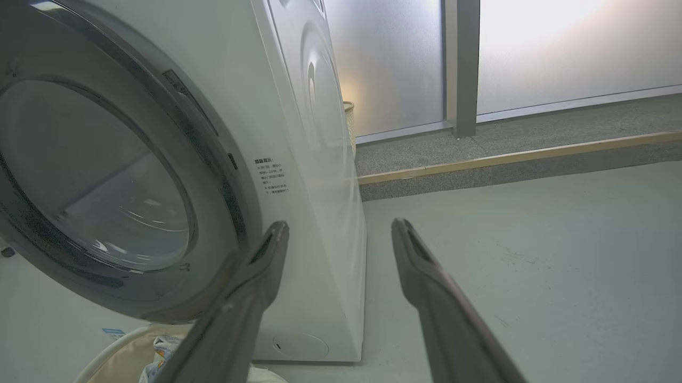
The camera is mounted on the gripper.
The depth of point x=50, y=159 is 14.9 inches.
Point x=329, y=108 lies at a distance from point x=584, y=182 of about 38.8 inches.
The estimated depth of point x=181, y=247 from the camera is 16.3 inches.
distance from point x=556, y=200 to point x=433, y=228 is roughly 16.7 inches
